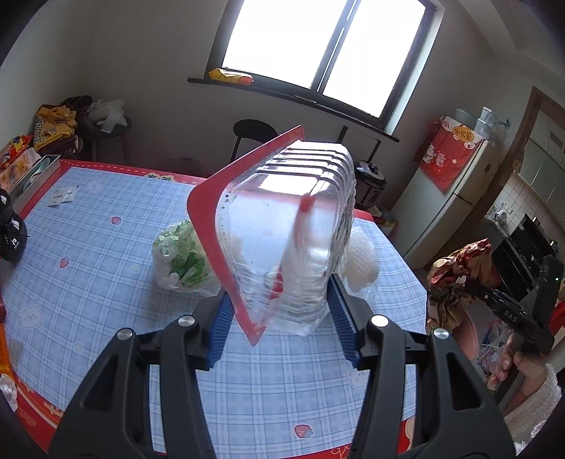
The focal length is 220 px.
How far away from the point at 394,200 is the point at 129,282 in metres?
2.203

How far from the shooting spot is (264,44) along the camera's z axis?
3.223 feet

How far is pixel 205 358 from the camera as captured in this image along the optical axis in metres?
0.059

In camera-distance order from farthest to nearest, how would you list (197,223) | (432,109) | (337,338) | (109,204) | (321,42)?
(432,109) → (321,42) → (109,204) → (337,338) → (197,223)

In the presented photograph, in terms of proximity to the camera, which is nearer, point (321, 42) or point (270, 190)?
point (270, 190)

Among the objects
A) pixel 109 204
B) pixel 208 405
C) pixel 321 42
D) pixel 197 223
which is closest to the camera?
pixel 197 223

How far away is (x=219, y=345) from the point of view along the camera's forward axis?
7.3 centimetres

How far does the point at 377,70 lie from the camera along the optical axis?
4.030ft

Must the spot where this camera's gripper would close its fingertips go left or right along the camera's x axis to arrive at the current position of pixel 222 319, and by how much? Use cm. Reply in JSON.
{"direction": "left", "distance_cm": 2.5}

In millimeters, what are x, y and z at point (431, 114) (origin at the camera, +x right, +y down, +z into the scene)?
(1266, -958, 1350)

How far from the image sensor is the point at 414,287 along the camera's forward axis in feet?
1.612

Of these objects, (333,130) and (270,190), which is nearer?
(270,190)

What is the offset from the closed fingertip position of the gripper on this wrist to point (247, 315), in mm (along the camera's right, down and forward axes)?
(-20, 16, -15)

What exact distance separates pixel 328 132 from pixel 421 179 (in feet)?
3.010

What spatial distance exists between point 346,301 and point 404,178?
210.9 cm

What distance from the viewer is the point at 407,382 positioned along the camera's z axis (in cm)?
30.1

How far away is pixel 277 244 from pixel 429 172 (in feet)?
6.173

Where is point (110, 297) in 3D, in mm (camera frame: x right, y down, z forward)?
(-293, 120, 267)

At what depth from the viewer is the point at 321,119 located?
51.21 inches

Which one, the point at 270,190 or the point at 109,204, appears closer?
the point at 270,190

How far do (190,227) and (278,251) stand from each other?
28.3 centimetres

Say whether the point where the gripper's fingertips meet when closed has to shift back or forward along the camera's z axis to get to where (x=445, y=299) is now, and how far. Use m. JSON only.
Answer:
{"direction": "forward", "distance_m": 0.092}

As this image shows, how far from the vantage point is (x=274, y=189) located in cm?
8.5

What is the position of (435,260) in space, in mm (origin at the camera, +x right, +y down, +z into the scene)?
(1550, 345, 1804)

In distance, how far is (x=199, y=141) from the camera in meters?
1.201

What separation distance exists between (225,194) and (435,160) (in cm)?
190.0

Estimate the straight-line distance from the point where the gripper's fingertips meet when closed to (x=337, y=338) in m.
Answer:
0.303
